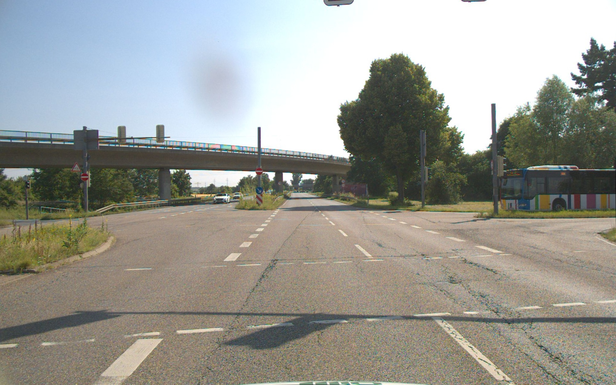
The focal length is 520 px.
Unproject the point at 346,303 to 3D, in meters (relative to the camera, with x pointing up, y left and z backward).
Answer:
(-1.49, -0.46, -7.07)

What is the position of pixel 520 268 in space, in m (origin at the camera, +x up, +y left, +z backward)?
(-1.50, -4.12, -10.30)

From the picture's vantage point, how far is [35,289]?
26.5 ft

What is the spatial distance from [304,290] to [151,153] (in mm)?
60751

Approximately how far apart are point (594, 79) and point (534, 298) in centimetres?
6172

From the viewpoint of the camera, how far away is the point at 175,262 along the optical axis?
11.2 metres

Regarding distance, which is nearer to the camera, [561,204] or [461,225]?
[461,225]

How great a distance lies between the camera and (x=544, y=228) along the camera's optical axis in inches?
837

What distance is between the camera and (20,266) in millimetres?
9574

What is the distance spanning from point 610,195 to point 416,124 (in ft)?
64.6

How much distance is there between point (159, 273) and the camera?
9603 mm

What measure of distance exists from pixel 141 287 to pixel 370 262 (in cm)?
488

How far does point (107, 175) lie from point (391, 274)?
75.8m

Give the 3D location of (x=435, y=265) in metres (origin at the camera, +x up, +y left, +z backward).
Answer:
(-1.51, -2.56, -10.84)

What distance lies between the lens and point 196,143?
69883mm

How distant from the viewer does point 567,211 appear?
29949mm

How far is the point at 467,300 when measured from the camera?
7436mm

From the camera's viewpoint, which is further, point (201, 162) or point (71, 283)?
point (201, 162)

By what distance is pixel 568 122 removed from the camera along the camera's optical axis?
46305 mm

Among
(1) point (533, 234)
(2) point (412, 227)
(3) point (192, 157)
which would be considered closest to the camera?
(1) point (533, 234)

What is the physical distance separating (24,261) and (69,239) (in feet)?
7.41

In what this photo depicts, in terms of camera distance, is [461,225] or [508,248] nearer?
[508,248]

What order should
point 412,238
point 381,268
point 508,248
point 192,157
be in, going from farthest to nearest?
point 192,157 → point 412,238 → point 508,248 → point 381,268
